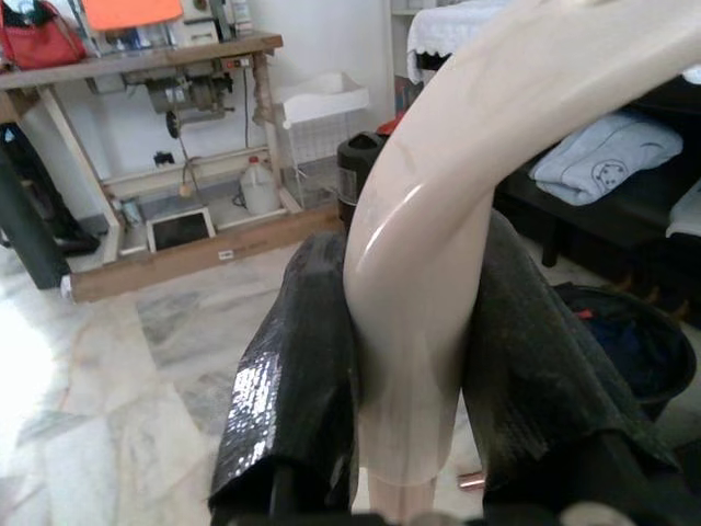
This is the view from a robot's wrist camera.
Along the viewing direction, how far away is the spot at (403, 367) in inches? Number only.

2.8

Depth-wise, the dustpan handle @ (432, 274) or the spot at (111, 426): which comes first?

dustpan handle @ (432, 274)

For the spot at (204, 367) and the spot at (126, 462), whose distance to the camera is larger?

spot at (204, 367)

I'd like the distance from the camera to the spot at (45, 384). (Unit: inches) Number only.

47.6

